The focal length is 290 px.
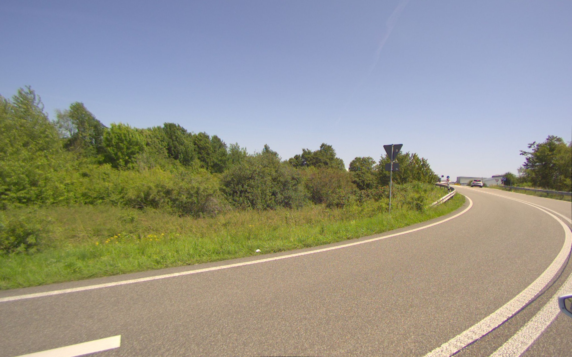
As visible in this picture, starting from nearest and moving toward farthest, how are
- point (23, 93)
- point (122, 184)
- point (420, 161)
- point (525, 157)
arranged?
1. point (122, 184)
2. point (23, 93)
3. point (420, 161)
4. point (525, 157)

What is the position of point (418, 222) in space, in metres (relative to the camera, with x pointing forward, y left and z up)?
(10.84, -4.80, -1.51)

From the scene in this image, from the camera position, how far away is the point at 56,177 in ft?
61.5

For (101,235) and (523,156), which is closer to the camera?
(101,235)

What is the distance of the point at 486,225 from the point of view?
34.0ft

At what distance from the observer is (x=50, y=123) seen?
2323 cm

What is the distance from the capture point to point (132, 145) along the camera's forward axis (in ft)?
174

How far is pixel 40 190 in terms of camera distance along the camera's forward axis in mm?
17832

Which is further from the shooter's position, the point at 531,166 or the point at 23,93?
the point at 531,166

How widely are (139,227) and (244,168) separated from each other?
11924mm

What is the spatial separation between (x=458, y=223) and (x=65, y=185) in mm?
24262

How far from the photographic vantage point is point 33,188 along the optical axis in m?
17.5

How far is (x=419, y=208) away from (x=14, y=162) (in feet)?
73.0

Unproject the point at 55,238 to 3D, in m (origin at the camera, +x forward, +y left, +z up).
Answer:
(7.09, 5.61, -1.34)

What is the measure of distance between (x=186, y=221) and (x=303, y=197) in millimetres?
15674

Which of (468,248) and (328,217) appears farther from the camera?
(328,217)

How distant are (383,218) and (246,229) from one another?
4845mm

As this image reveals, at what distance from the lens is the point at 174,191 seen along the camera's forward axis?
56.9 feet

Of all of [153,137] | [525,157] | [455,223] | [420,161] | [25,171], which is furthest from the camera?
[153,137]

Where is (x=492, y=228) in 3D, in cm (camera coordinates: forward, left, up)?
(969, -673, -153)

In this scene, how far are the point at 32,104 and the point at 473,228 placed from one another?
3178 cm

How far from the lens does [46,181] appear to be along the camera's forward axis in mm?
18441

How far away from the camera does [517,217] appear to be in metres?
12.6
